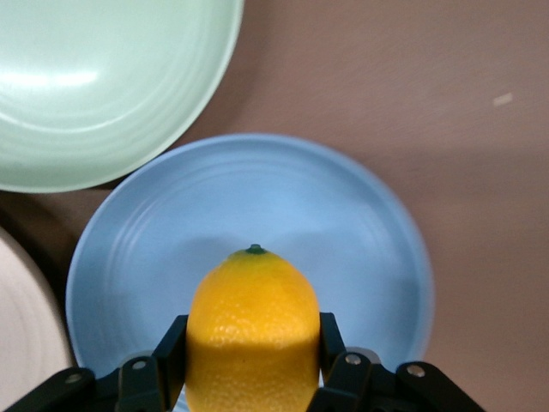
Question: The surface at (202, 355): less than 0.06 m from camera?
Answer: no

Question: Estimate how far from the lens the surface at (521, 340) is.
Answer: It's 22.6 cm away.

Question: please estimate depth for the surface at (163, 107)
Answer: 17.2 cm, roughly.

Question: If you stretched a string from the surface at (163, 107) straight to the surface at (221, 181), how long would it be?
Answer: Just about 4.9 cm.

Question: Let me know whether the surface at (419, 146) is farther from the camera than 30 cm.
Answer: no

